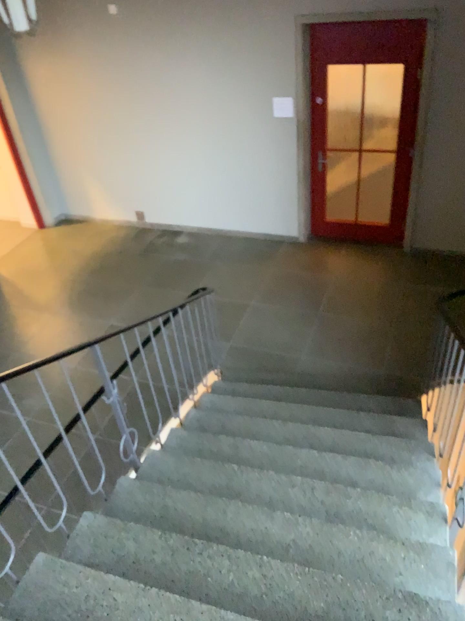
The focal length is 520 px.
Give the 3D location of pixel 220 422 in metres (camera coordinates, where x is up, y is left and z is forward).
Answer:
(-0.81, 0.08, 3.55)

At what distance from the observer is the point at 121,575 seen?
6.99 feet

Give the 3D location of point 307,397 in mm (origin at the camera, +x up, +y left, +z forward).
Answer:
(-726, -589, 4016)

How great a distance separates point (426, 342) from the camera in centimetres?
449

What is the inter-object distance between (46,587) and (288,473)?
4.53ft

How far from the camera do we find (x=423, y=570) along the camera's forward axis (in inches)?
84.4

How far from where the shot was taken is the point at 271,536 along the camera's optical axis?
232cm

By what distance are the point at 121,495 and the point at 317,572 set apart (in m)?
1.04

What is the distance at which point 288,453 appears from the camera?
3100mm

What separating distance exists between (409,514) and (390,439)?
30.3 inches

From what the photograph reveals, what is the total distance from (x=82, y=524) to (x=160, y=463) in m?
0.70

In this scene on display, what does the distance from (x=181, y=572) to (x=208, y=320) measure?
246 centimetres

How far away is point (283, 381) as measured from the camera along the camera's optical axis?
4.38 meters

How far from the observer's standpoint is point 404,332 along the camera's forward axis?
4.85m

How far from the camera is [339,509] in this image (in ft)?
8.40

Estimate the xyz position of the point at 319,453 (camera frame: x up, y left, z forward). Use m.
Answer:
(-0.89, -0.53, 3.10)

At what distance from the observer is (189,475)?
282 centimetres
